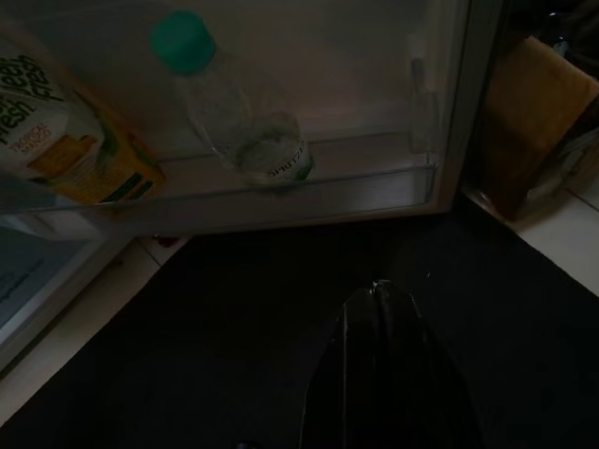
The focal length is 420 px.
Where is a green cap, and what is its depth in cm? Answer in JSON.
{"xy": [182, 42], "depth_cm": 21.5}
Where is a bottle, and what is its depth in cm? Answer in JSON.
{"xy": [240, 114], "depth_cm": 26.8}
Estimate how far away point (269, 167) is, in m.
0.33
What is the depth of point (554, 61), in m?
0.39
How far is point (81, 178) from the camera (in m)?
0.34
